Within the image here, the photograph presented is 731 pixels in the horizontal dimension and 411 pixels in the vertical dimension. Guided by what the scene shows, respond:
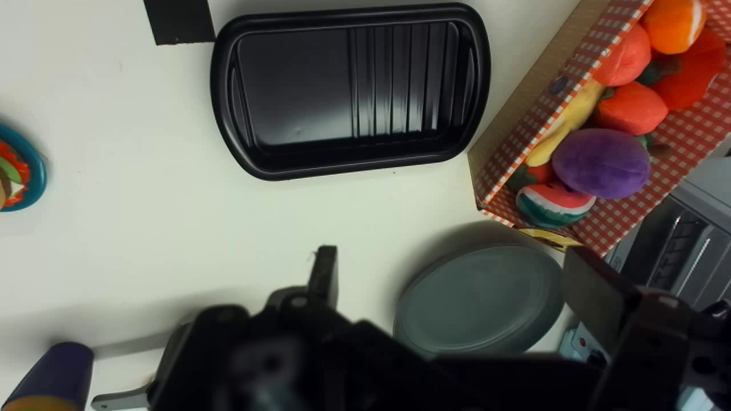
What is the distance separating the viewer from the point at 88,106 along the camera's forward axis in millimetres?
379

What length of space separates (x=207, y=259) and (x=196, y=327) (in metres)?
0.421

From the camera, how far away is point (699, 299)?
0.536 meters

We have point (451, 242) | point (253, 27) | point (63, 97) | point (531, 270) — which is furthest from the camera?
point (531, 270)

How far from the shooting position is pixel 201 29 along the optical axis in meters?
0.363

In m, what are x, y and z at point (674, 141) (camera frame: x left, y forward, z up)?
(-0.322, 0.439, 0.069)

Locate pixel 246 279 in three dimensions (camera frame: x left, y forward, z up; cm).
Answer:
(15.0, 52.5, -9.2)

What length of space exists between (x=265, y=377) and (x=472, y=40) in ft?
1.183

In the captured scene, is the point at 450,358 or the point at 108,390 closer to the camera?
the point at 450,358

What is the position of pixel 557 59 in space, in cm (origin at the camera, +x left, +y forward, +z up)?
(-18.1, 40.0, 14.0)

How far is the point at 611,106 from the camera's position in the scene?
41.2 cm

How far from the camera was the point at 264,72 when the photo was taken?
0.390 metres

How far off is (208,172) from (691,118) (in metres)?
0.499

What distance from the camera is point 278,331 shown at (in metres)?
0.111

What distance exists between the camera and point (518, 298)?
630 millimetres

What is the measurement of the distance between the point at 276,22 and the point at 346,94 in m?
0.097

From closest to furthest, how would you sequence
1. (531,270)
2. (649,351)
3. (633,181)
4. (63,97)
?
(649,351)
(63,97)
(633,181)
(531,270)

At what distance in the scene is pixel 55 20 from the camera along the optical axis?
0.339 meters

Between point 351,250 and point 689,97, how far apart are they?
388 mm

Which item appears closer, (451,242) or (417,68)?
(417,68)

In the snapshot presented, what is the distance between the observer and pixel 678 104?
1.346 feet

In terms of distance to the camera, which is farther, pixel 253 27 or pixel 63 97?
pixel 63 97

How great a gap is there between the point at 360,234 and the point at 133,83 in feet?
0.940
